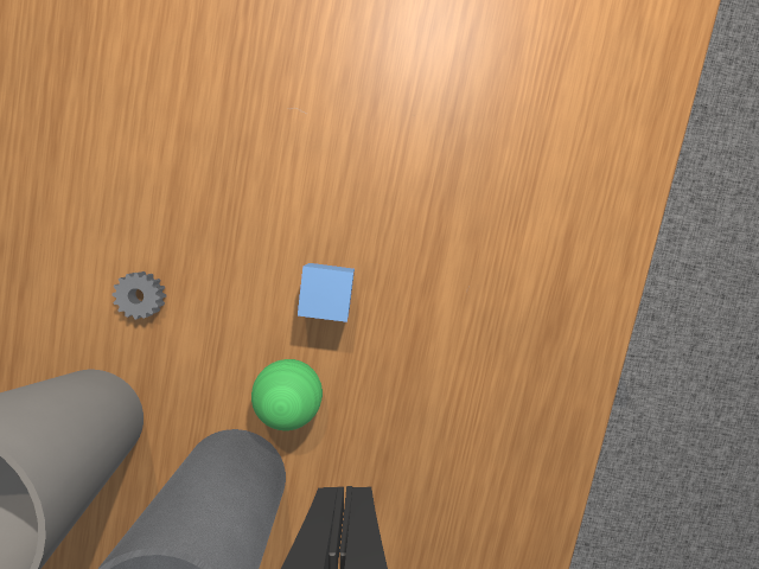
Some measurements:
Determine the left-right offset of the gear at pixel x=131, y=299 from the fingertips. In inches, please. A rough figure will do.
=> left: 6 in
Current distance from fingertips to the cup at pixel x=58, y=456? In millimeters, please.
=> approximately 149 mm
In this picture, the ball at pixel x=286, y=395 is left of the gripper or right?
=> left
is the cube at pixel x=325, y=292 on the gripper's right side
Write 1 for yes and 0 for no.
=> 0
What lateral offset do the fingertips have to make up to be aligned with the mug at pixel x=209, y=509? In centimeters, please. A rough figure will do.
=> left: 7 cm
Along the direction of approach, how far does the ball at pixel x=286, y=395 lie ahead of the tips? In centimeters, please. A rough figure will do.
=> approximately 11 cm
